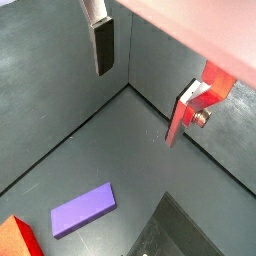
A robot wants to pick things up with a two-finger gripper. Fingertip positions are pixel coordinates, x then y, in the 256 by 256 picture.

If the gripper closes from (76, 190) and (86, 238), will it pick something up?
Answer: Yes

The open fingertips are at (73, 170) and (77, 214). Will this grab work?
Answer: No

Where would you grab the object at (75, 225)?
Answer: [[82, 191], [90, 232]]

